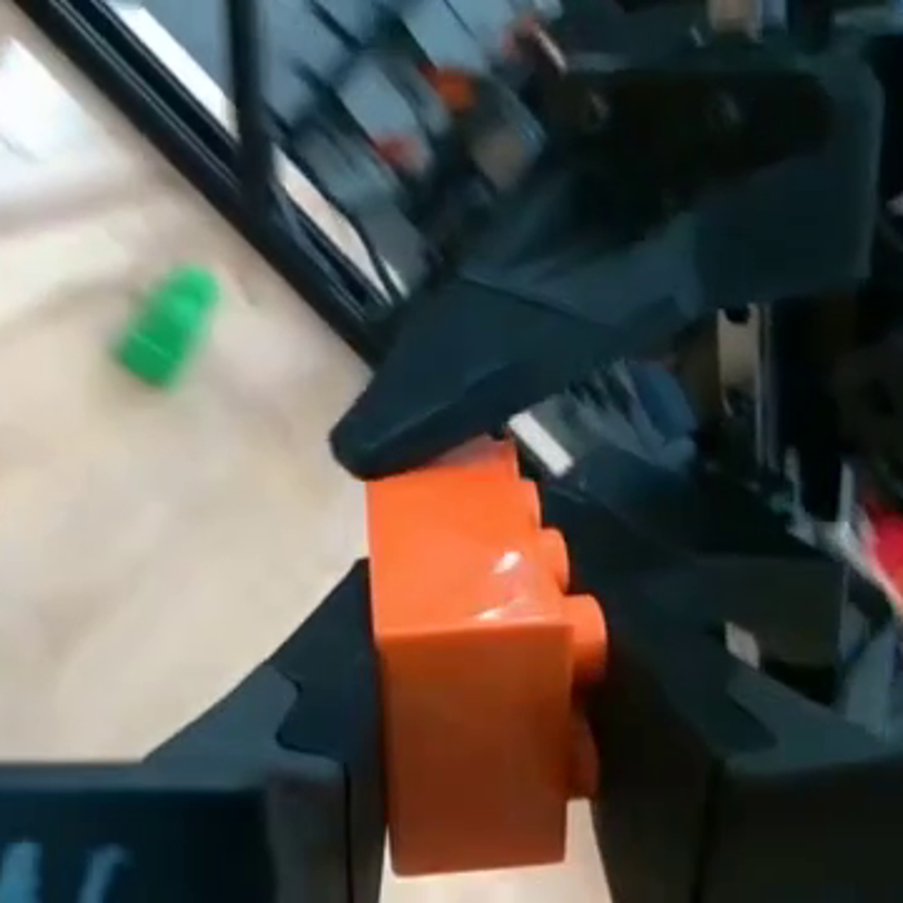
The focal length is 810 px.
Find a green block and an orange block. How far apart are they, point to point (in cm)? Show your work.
Green block: at (159, 342), depth: about 38.7 cm
Orange block: at (492, 640), depth: about 8.0 cm
Offset across the image: about 14.0 cm
Depth offset = 38.7 - 8.0 = 30.7 cm
Total distance = sqrt(offset across the image^2 + depth offset^2) = sqrt(14.0^2 + 30.7^2) = 33.7 cm
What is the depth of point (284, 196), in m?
0.593
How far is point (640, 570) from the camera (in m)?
0.146
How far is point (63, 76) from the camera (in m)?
0.530
